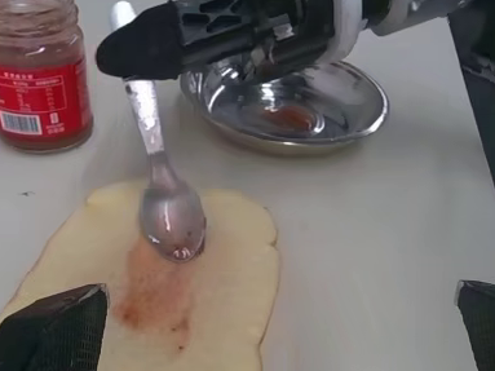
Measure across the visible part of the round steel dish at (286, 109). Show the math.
Actual size ≈ 12.4 cm
Edge pixels: (199, 113), (388, 106)
Size in pixels = √((388 - 199)² + (113 - 106)²) = 189 px
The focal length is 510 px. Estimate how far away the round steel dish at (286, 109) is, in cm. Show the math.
Depth = focal length · actual size / size in pixels = 510 · 12.4 / 189 = 33.5 cm
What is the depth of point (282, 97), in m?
0.364
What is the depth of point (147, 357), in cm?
19.6
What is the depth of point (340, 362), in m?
0.213
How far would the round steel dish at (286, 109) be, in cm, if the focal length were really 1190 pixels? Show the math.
Depth = focal length · actual size / size in pixels = 1190 · 12.4 / 189 = 78.1 cm
